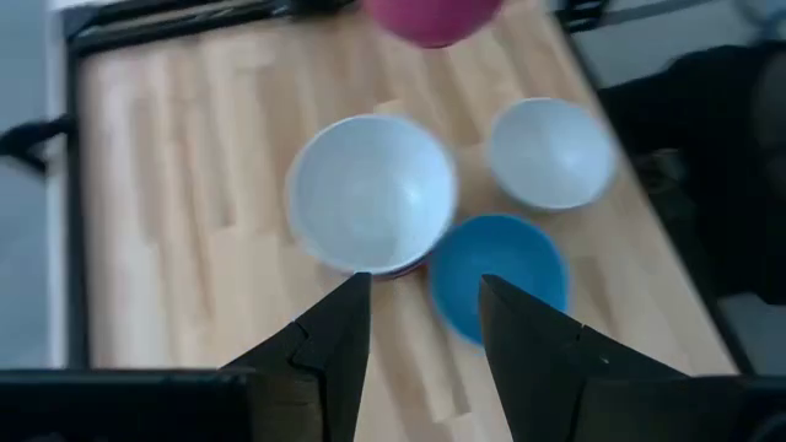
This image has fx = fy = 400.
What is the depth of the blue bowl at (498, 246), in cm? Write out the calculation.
Real span ≈ 14.8 cm
Edges: (434, 298), (557, 249)
Span in pixels = √((557 − 434)² + (298 − 249)²) = 132 px
Depth = focal length × real span ÷ span in pixels = 400 × 14.8 ÷ 132 = 44.8 cm
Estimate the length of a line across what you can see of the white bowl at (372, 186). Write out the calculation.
Real span ≈ 15.2 cm
Edges: (287, 194), (456, 194)
Span in pixels = 456 − 287 = 169 px
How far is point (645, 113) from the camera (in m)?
0.867
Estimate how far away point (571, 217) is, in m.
0.534
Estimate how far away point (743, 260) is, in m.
0.669
